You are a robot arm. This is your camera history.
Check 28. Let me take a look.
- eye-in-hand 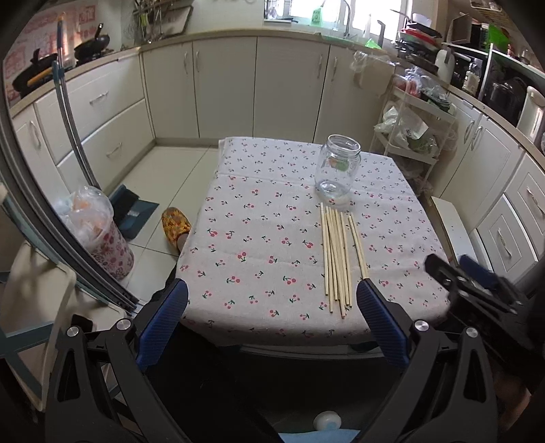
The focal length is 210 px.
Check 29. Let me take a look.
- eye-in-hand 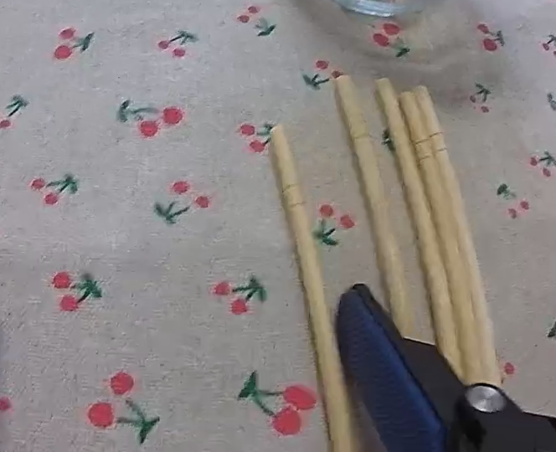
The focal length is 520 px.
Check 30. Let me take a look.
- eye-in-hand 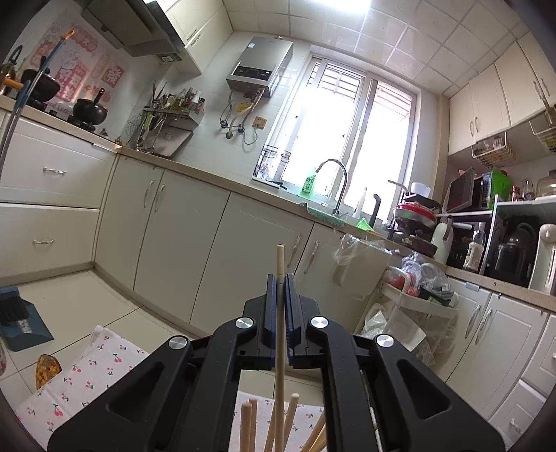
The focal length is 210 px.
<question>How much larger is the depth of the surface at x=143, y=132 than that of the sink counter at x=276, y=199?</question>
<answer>16.7 in</answer>
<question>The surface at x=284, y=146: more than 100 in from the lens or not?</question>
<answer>no</answer>
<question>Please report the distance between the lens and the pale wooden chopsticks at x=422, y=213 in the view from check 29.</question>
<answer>5.7 in</answer>
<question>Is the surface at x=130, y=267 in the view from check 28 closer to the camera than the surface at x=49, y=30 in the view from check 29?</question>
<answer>no</answer>
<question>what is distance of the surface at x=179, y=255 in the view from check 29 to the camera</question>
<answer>5.1 in</answer>
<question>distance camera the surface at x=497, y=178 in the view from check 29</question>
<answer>6.2 in</answer>
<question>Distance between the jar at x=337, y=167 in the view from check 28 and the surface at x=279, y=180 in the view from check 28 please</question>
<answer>5.4 in</answer>
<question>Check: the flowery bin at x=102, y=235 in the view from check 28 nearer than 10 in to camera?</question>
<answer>no</answer>
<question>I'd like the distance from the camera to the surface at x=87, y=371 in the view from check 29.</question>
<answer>4.4 in</answer>
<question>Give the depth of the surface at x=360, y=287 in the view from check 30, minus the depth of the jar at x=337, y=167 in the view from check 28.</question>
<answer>14.4 in</answer>
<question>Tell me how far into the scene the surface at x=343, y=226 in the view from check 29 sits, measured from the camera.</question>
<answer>5.6 in</answer>
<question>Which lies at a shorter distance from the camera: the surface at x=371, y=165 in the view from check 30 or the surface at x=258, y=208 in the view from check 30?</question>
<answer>the surface at x=258, y=208 in the view from check 30</answer>
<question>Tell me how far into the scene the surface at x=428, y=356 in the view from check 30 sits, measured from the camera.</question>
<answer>21.4 in</answer>
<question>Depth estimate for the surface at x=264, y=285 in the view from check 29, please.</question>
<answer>5.1 in</answer>
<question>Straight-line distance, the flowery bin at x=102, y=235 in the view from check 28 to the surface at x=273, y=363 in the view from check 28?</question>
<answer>26.9 in</answer>
